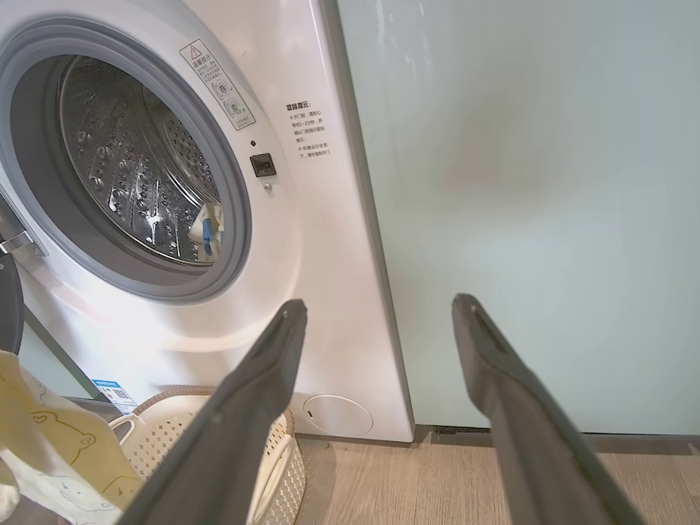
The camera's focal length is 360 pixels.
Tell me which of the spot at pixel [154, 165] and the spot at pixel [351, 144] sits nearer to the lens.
spot at pixel [351, 144]

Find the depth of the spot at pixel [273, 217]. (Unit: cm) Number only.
40.1

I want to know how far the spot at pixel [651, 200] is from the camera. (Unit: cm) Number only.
27.4

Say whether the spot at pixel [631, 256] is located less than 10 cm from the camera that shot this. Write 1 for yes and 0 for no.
0

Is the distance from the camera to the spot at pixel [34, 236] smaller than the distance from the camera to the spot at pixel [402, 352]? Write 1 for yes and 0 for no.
0

